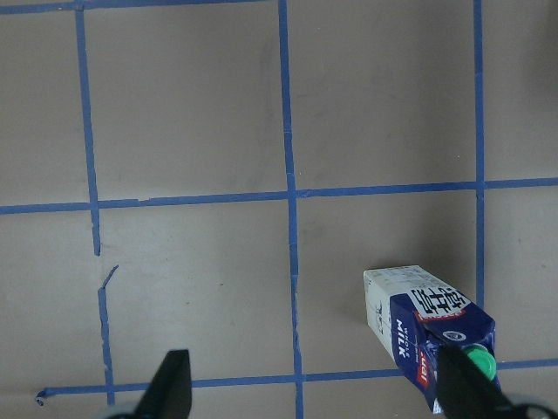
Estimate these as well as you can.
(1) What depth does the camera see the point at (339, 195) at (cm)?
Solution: Approx. 50.5 cm
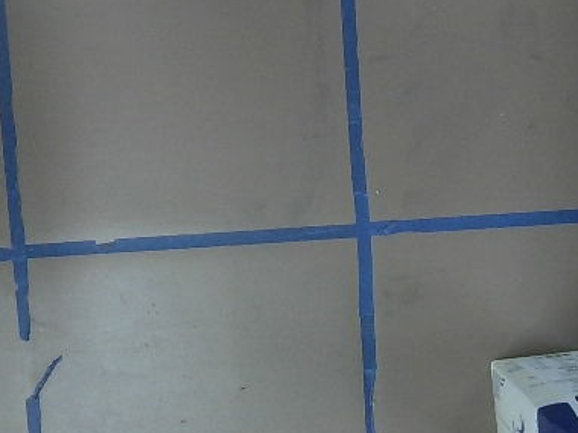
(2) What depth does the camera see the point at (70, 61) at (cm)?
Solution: Approx. 50.7 cm
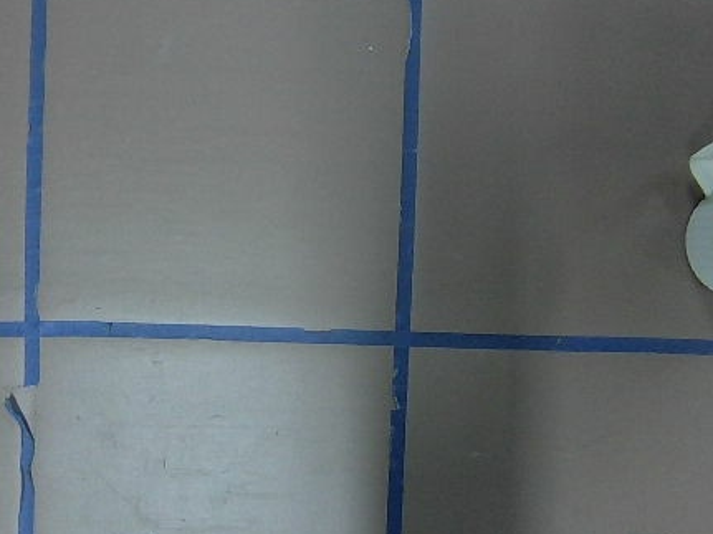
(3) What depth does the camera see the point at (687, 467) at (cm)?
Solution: Approx. 50.7 cm
